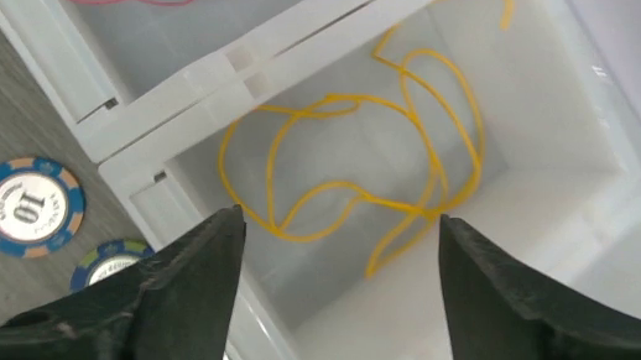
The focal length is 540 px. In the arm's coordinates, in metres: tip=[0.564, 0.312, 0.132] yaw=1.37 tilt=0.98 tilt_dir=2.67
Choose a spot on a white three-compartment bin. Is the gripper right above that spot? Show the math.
White three-compartment bin: pixel (286, 32)
Where the gripper would land: (260, 209)
Offset right in the image ≈ -0.009 m (measured parallel to the ground, though from here the point appears right of the landing spot)
Offset up in the image ≈ 0.060 m
Image right, in the arm's axes = (cos(yaw), sin(yaw)) = (cos(1.37), sin(1.37)) = (0.199, 0.980)
Image up, in the arm's axes = (-sin(yaw), cos(yaw)) = (-0.980, 0.199)
Move = offset right · image right + offset up · image up = -0.009 · (0.199, 0.980) + 0.060 · (-0.980, 0.199) = (-0.061, 0.003) m
New position = tip + move = (0.564, 0.312) + (-0.061, 0.003) = (0.503, 0.315) m
Length of the move = √((-0.061)² + 0.003²) = 0.061 m
Lined up (within 0.02 m)? 0.061 ≥ 0.02, so no
